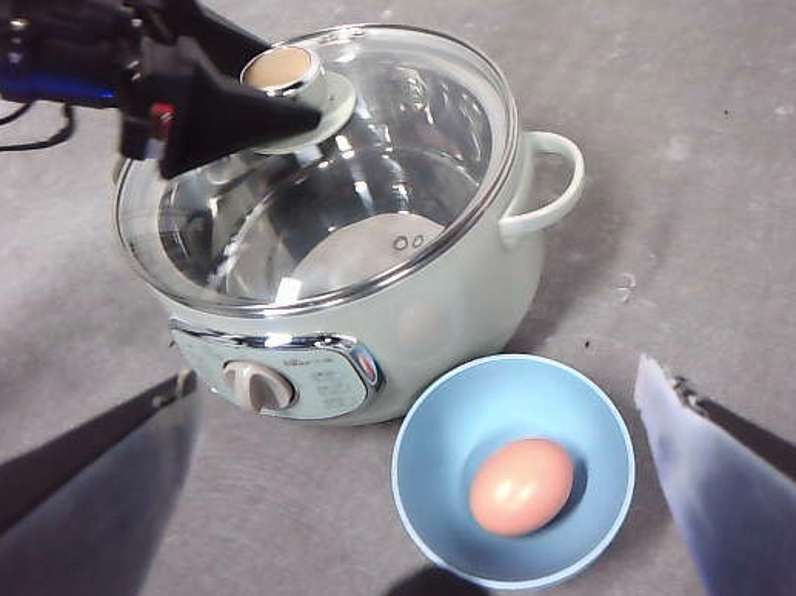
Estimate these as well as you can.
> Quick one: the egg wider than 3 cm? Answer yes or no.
yes
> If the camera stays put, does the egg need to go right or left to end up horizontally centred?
left
